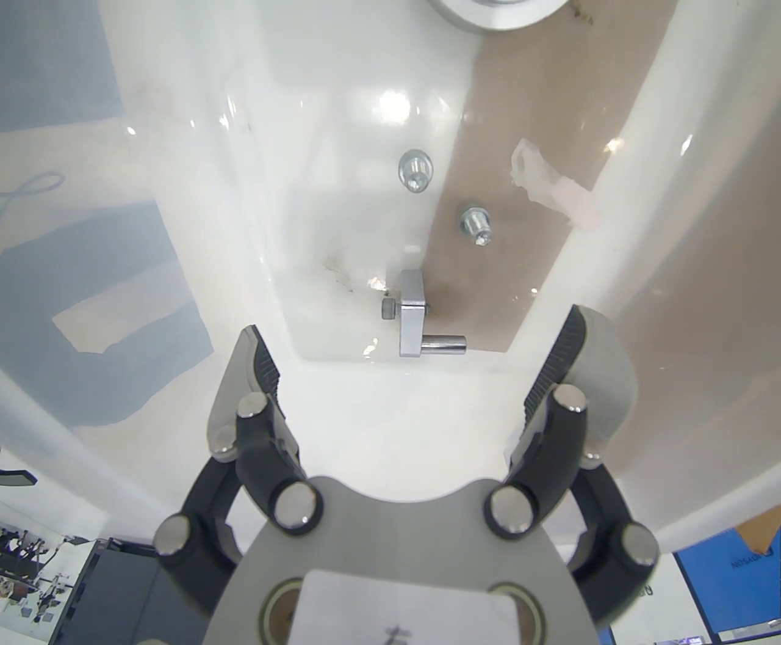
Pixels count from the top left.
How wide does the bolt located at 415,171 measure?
13 millimeters

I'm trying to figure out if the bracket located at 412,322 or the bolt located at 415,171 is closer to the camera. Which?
the bolt

